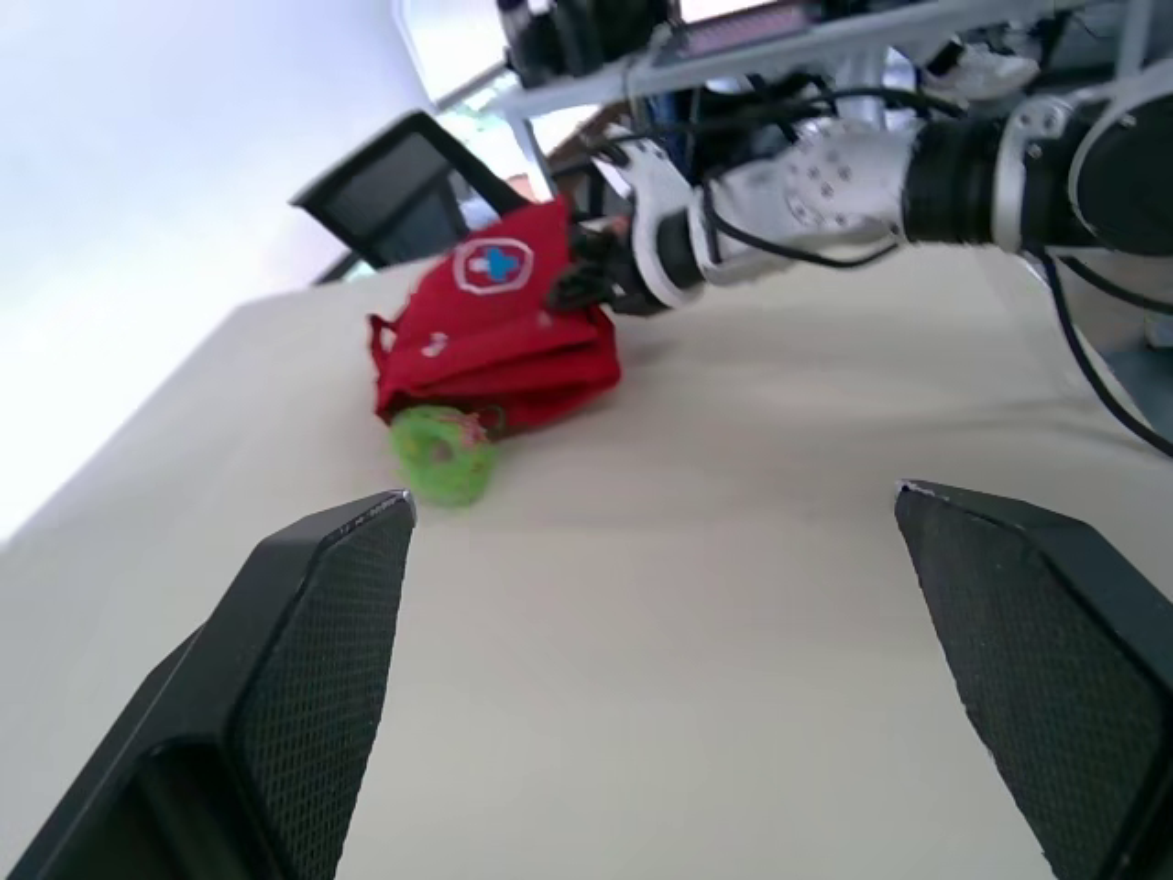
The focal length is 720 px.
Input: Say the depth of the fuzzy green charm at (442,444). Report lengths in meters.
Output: 0.442 m
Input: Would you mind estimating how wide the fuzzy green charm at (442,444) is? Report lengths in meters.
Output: 0.062 m
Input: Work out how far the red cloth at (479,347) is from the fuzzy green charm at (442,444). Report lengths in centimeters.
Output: 7.2 cm
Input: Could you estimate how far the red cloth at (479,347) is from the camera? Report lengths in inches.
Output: 18.5 in
